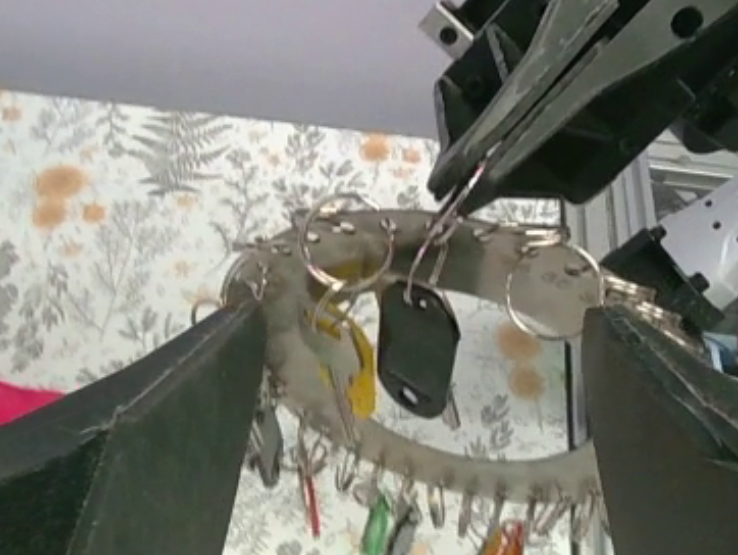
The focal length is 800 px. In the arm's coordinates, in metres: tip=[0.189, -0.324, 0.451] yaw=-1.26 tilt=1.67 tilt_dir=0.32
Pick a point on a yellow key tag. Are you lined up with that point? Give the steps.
Yellow key tag: at (333, 323)
Spot straight below the gripper: (404, 452)
Offset right in the picture ≈ -0.018 m
Offset up in the picture ≈ 0.017 m
Picture right, in the arm's axes = (cos(yaw), sin(yaw)) = (cos(-1.26), sin(-1.26)) = (0.306, -0.952)
Picture up, in the arm's axes = (-sin(yaw), cos(yaw)) = (0.952, 0.306)
Move = offset right * picture right + offset up * picture up = -0.018 * (0.306, -0.952) + 0.017 * (0.952, 0.306) = (0.011, 0.022) m
Goal = tip + move = (0.189, -0.324) + (0.011, 0.022) = (0.200, -0.302) m
Distance to move = sqrt(0.011^2 + 0.022^2) = 0.025 m
Lined up (within 0.02 m)? 0.025 >= 0.02, so no
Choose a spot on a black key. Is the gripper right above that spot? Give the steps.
Black key: at (418, 331)
Spot straight below the gripper: (404, 452)
Offset right in the picture ≈ 0.002 m
Offset up in the picture ≈ 0.018 m
Picture right, in the arm's axes = (cos(yaw), sin(yaw)) = (cos(-1.26), sin(-1.26)) = (0.306, -0.952)
Picture up, in the arm's axes = (-sin(yaw), cos(yaw)) = (0.952, 0.306)
Move = offset right * picture right + offset up * picture up = 0.002 * (0.306, -0.952) + 0.018 * (0.952, 0.306) = (0.018, 0.004) m
Goal = tip + move = (0.189, -0.324) + (0.018, 0.004) = (0.207, -0.320) m
Distance to move = sqrt(0.018^2 + 0.004^2) = 0.018 m
Lined up (within 0.02 m)? 0.018 < 0.02, so yes
